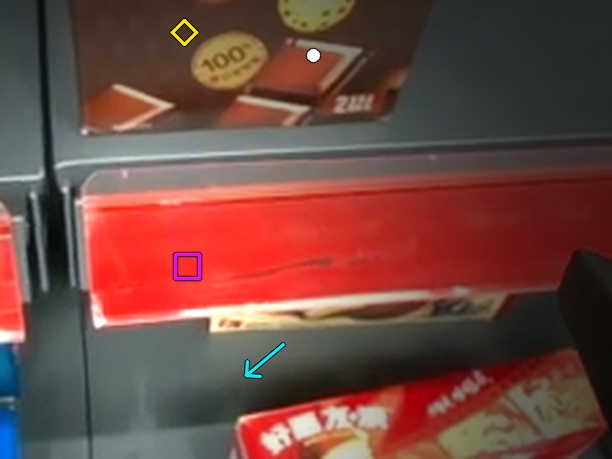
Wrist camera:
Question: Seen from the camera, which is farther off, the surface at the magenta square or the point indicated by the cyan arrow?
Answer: point indicated by the cyan arrow

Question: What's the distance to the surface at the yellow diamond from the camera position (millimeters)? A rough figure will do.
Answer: 220

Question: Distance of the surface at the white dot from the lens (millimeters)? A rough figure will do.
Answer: 236

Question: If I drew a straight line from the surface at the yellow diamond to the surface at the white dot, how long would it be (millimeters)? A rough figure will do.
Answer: 37

